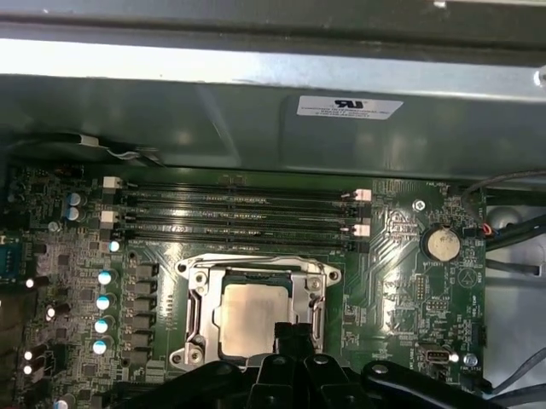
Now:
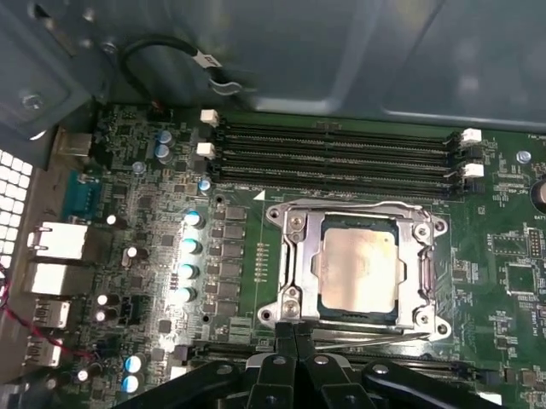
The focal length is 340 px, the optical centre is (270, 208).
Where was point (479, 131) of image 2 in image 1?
[369, 191]
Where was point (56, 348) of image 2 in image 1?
out of view
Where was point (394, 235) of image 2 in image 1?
[288, 288]
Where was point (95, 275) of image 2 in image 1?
[24, 328]
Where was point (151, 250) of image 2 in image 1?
[72, 304]
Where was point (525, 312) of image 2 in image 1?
[404, 349]
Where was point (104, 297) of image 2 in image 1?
[29, 353]
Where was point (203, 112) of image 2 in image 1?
[105, 179]
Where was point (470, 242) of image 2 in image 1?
[362, 289]
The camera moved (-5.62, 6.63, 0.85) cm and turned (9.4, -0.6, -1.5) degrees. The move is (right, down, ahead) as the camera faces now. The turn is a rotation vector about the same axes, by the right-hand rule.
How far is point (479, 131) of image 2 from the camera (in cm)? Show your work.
Match in image 1: (369, 191)
Lens distortion: small
Without the rotation = (369, 191) rotated by (-9.4, 0.6, 1.5) degrees = (373, 250)
Disparity in y = 250 − 131 = 119 px
Pixels from centre = 250 − 208 = 42 px
Depth = (focal length × move down − pixels from centre × move ahead) / disparity = (340 × 6.63 − 42 × 0.85) / 119 = (2254.2 − 35.7) / 119 = 2218.5 / 119 = 18.6 cm
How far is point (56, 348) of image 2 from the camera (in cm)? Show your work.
Match in image 1: out of view, so can't triangulate
Depth ≈ 16.3 cm
